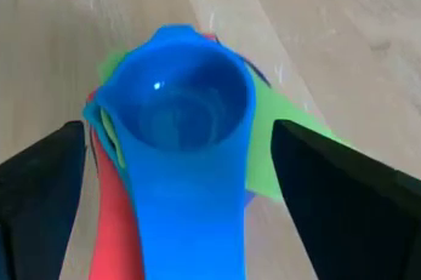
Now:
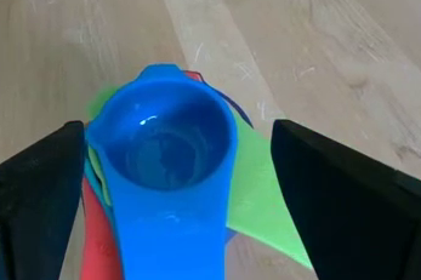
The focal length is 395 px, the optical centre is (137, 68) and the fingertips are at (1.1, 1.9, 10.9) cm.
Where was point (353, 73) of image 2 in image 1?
[376, 34]
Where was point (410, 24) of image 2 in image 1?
out of view
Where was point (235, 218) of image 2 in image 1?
[255, 179]
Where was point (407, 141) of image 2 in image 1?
out of view
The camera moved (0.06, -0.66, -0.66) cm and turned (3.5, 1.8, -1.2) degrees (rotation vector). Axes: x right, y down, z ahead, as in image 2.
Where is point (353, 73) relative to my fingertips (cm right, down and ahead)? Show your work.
Match in image 1: (376, 34)
Lens distortion: small
Corrected for the turn = (376, 34) rotated by (-3.5, -1.8, 1.2) degrees = (359, 63)
Shift in y = 63 - 73 = -10 px
Pixels from centre = 63 - 68 = -5 px
Depth = (focal length × move down - pixels from centre × move ahead) / shift = (395 × (-0.66) - (-5) × (-0.66)) / (-10) = (-260.7 - 3.3) / (-10) = -264 / (-10) = 26.4 cm
Right of the camera ≈ 14.6 cm
Down from the camera ≈ 0.3 cm
Offset = (right, down, depth) - fingertips = (14.6, 0.3, 26.4) - (1.1, 1.9, 10.9) = (13.5, -1.6, 15.5) cm
Between the fingers? no
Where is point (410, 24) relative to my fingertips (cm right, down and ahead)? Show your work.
Match in image 1: out of view, so can't triangulate
Estimated depth ≈ 27.7 cm
Right of the camera ≈ 19.4 cm
Down from the camera ≈ -3.1 cm
Offset = (right, down, depth) - fingertips = (19.4, -3.1, 27.7) - (1.1, 1.9, 10.9) = (18.3, -5.0, 16.8) cm
Between the fingers? no
